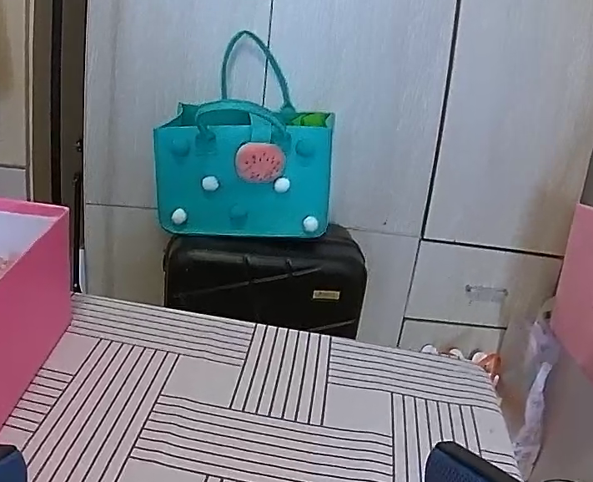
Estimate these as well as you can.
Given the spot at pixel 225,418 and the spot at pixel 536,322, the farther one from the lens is the spot at pixel 536,322.
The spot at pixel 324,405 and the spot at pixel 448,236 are 87 centimeters apart.
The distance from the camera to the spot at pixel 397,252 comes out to 129 centimeters.
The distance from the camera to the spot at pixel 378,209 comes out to 126 centimeters.
